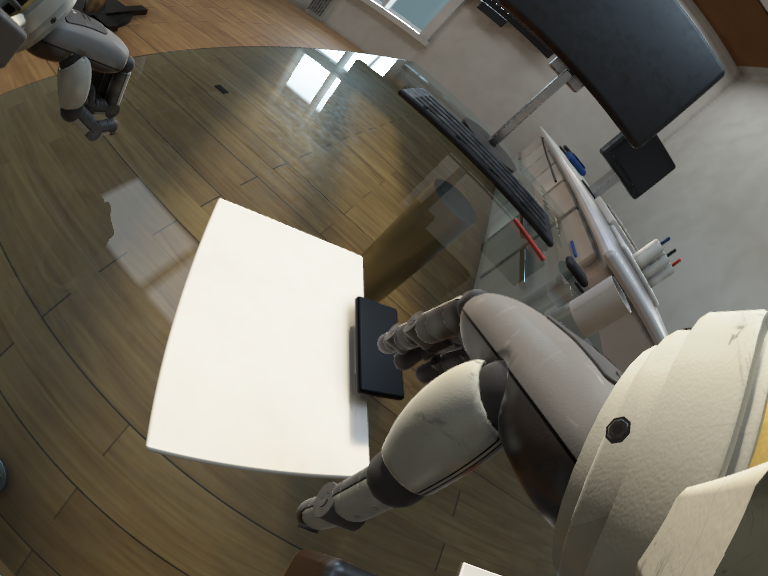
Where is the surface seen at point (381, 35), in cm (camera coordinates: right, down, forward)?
(-3.5, -349.8, 373.7)

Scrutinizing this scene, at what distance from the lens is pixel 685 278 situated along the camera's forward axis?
183.0 cm

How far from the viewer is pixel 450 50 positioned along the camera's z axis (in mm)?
3589

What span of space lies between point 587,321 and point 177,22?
10.479 feet

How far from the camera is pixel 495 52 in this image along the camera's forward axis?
3.406 meters

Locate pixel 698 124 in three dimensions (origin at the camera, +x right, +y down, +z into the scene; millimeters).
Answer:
(3986, -2072, 2540)

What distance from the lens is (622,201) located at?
129.13 inches

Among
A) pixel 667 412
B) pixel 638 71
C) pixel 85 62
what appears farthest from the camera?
pixel 638 71

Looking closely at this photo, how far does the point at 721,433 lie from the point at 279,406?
0.761 feet

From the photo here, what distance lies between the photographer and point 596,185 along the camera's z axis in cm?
211.6

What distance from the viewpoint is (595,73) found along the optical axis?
2.583 ft

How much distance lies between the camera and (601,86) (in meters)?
0.803

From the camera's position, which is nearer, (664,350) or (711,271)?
(664,350)

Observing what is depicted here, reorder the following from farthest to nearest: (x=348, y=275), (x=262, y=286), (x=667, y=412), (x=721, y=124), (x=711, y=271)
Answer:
(x=721, y=124) > (x=711, y=271) > (x=348, y=275) > (x=262, y=286) > (x=667, y=412)

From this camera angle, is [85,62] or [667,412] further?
[85,62]

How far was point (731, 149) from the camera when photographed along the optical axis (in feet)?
6.076

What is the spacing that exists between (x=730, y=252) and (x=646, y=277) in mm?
1457

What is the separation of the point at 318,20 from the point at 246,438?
5392 millimetres

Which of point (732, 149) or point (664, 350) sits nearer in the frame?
point (664, 350)

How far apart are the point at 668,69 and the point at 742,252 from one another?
183.0cm

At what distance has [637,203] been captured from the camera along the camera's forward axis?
9.757 feet

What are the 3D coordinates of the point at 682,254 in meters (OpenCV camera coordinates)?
(2.456, -0.276, 1.981)

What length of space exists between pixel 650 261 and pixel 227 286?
1552 mm
